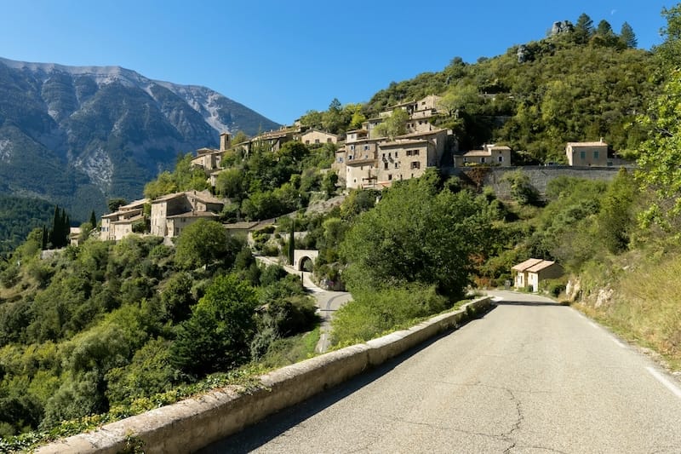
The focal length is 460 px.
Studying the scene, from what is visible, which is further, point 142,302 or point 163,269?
point 163,269

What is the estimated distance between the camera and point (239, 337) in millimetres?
37719

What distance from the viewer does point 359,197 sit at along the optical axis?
65.5 meters

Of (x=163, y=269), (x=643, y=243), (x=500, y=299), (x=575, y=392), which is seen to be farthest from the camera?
(x=163, y=269)

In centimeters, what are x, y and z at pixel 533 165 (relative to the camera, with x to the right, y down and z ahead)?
(2864, -910, 6806)

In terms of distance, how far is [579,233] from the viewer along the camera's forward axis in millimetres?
34938

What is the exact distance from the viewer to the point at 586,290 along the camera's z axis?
25.8 m

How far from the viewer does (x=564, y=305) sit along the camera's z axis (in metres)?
27.9

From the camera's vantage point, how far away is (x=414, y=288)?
61.7ft

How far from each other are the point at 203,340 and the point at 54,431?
1307 inches

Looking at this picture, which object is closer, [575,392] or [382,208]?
[575,392]

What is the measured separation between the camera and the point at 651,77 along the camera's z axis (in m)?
14.4

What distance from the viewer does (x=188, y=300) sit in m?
53.5

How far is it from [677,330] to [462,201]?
2262 centimetres

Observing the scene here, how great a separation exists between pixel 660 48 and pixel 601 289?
11.1m

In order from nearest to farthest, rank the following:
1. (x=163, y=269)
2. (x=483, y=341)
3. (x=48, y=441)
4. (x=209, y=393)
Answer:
1. (x=48, y=441)
2. (x=209, y=393)
3. (x=483, y=341)
4. (x=163, y=269)

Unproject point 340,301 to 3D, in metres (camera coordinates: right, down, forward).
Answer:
(-0.04, 7.50, 46.44)

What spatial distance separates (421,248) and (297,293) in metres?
27.2

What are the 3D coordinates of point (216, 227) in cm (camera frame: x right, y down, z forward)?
(-1784, 0, 6600)

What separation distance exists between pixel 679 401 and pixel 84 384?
3786 centimetres

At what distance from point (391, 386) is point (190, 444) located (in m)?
3.11

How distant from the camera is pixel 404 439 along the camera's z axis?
4.16 meters

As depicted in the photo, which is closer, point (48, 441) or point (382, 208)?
point (48, 441)
